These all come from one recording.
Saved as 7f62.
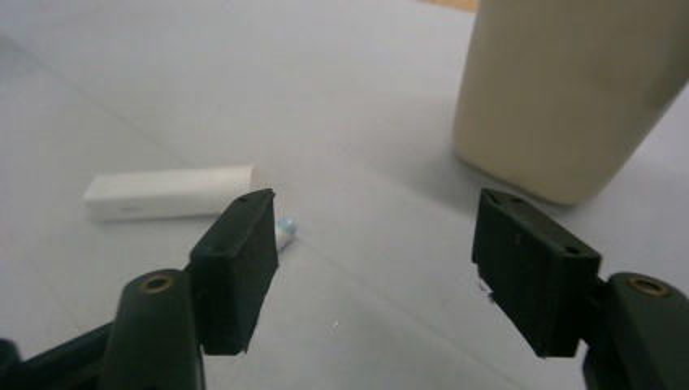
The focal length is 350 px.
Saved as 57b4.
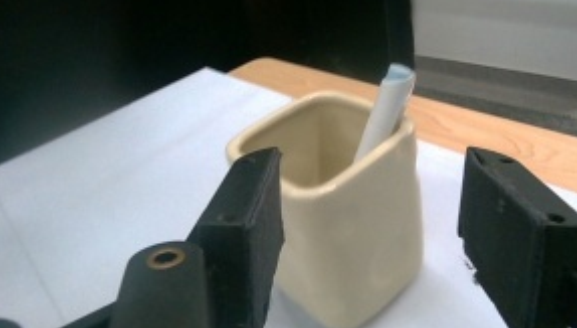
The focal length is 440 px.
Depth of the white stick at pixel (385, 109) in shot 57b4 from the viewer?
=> The depth is 201 millimeters.
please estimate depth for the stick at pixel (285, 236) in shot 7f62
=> I'd say 172 millimeters.
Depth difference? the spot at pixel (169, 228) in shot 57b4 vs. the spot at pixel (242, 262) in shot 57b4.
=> Depth difference is 294 millimeters.
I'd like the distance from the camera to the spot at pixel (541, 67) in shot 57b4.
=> About 1525 millimeters.
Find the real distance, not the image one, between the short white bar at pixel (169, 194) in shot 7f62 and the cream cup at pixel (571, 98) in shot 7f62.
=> Close to 188 millimeters.
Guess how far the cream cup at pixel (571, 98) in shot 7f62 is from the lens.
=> Roughly 145 millimeters from the viewpoint.
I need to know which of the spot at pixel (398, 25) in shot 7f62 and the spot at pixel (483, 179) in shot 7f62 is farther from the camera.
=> The more distant is the spot at pixel (398, 25) in shot 7f62.
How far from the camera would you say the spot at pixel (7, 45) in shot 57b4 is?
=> 1012 millimeters from the camera.
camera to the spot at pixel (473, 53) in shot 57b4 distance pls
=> Its depth is about 1697 millimeters.
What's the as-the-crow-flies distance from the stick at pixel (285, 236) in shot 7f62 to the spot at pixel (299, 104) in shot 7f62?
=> approx 121 millimeters
